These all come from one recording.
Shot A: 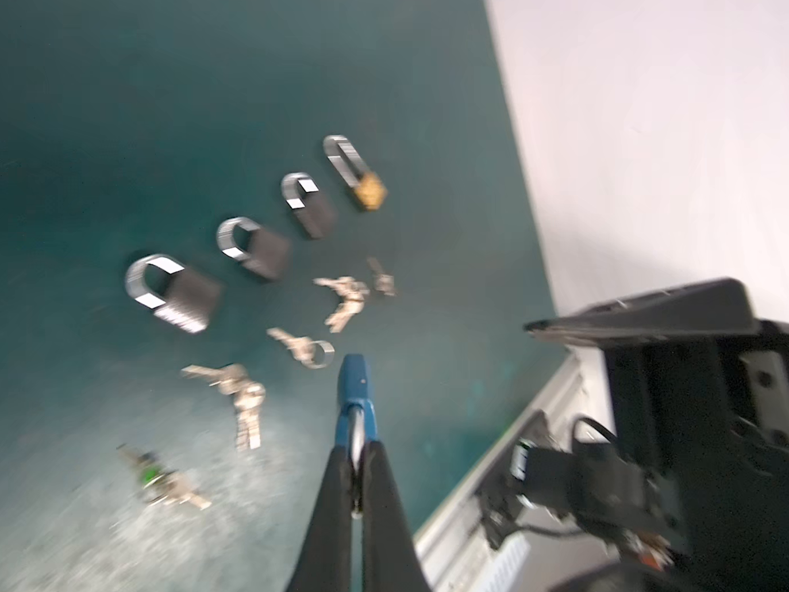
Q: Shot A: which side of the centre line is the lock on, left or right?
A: left
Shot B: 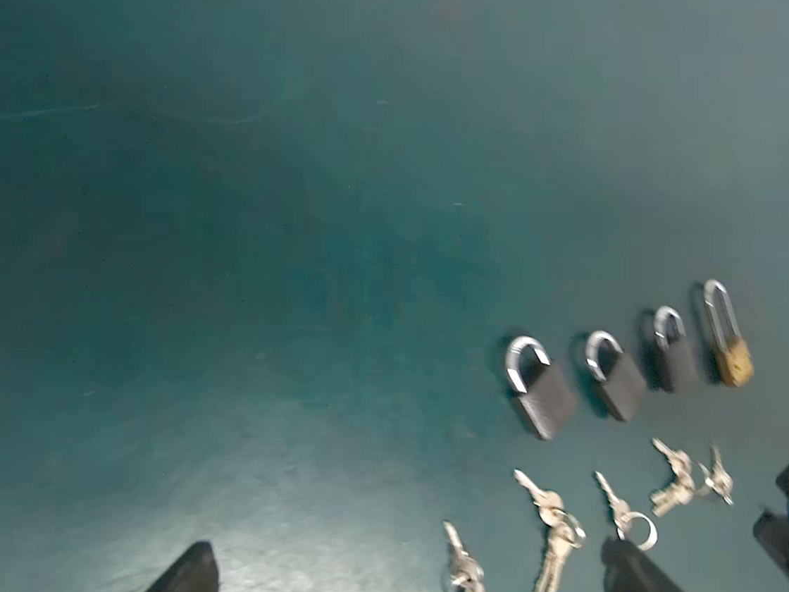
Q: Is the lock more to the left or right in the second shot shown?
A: right
